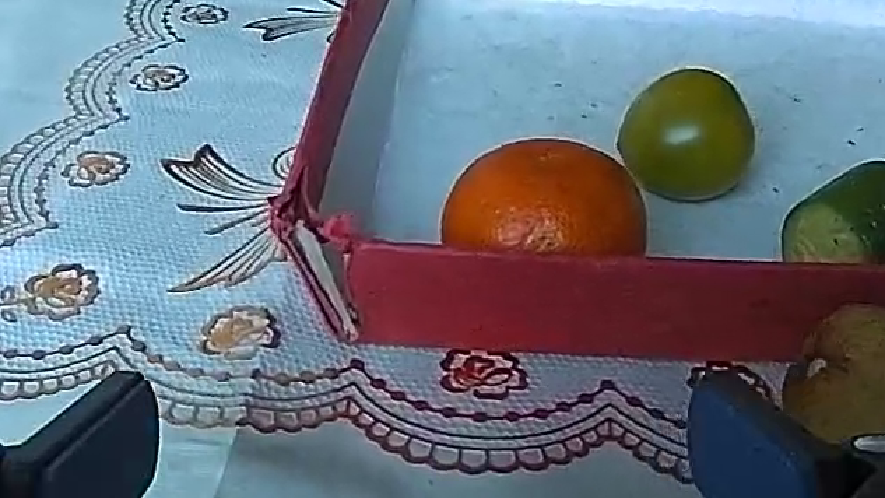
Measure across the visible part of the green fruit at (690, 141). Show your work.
True size ≈ 3.4 cm
Endpoints: (652, 84), (725, 193)
Size in pixels = √((725 − 652)² + (193 − 84)²) = 131 px
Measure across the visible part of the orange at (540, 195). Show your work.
True size ≈ 4.1 cm
Endpoints: (450, 191), (642, 200)
Size in pixels = √((642 − 450)² + (200 − 191)²) = 192 px
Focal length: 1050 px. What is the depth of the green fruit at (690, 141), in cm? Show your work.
Distance = focal length × true size / size in pixels = 1050 × 3.4 / 131 = 27.3 cm
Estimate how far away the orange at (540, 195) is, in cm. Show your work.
Distance = focal length × true size / size in pixels = 1050 × 4.1 / 192 = 22.4 cm
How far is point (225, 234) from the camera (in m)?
0.255
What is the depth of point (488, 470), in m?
0.192
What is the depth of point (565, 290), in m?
0.201
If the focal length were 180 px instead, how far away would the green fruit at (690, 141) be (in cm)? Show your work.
Distance = focal length × true size / size in pixels = 180 × 3.4 / 131 = 4.7 cm
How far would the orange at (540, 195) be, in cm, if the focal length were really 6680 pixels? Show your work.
Distance = focal length × true size / size in pixels = 6680 × 4.1 / 192 = 142.6 cm
